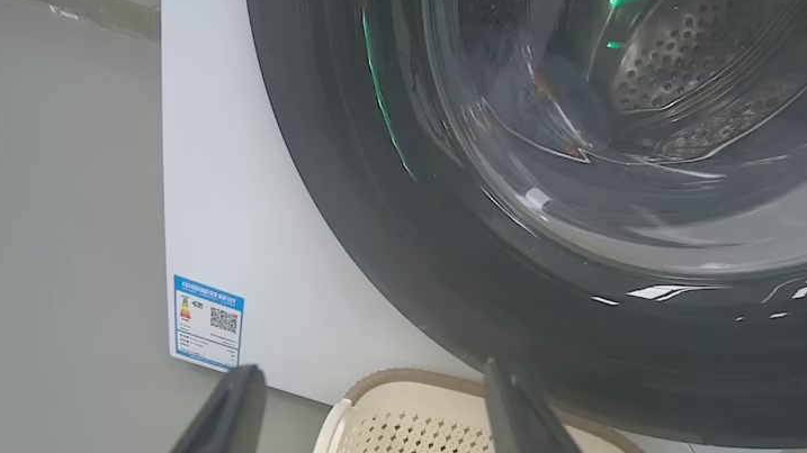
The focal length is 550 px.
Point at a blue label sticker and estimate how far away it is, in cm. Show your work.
Pixel: (207, 311)
Edge pixels: (173, 319), (241, 326)
Size in pixels = sqrt((241 - 173)^2 + (326 - 319)^2) = 68 px
Actual size ≈ 6.4 cm
Depth = focal length * actual size / size in pixels = 550 * 6.4 / 68 = 51.8 cm
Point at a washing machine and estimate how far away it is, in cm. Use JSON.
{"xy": [448, 193], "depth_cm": 35.2}
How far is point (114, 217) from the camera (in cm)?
68.3
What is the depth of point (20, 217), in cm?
64.2
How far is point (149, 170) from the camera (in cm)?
75.6
